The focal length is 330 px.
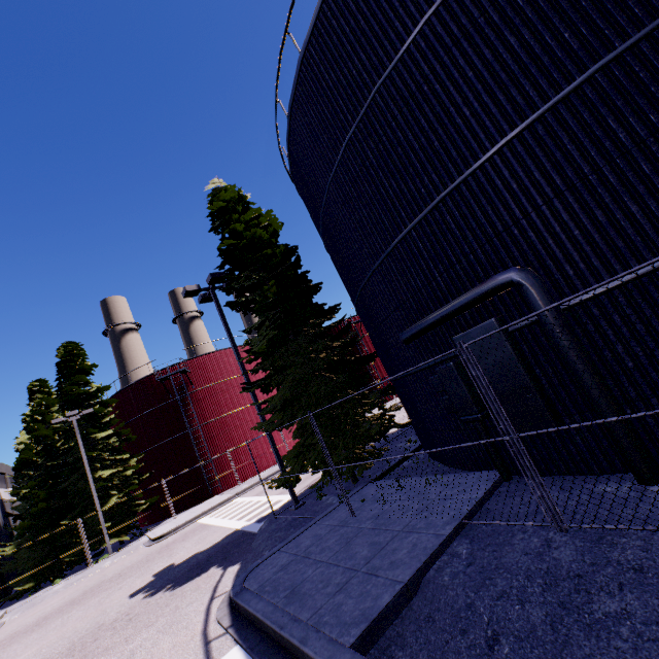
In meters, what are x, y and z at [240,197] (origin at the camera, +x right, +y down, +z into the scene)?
(-4.01, -5.96, 14.84)

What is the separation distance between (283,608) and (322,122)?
11.6 meters

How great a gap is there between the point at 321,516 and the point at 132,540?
23458 millimetres

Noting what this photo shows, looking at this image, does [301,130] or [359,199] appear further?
[301,130]

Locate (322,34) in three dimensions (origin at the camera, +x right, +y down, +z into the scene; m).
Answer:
(-0.17, -7.62, 8.52)

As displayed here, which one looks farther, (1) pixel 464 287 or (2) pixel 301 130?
(2) pixel 301 130

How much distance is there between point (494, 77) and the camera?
19.5ft

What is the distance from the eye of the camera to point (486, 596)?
175 inches

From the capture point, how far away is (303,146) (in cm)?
1091

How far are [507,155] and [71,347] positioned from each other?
34.1 metres

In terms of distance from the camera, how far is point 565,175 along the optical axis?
18.0 ft

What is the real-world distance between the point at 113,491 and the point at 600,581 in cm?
2961

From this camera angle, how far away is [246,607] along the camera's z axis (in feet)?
21.9

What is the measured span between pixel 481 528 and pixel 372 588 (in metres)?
2.21

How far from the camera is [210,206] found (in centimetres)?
1391

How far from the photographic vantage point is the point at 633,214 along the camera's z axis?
16.5 ft

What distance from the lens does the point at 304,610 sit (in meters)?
5.69

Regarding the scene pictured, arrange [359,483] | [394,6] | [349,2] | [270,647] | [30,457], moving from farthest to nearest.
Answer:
[30,457] > [359,483] > [349,2] > [394,6] > [270,647]

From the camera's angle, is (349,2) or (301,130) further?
(301,130)

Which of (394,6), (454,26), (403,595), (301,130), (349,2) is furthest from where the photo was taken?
(301,130)

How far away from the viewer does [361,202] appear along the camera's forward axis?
29.6ft

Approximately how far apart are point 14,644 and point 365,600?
54.4 feet

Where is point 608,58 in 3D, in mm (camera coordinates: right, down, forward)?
(4217, -4108, 4988)
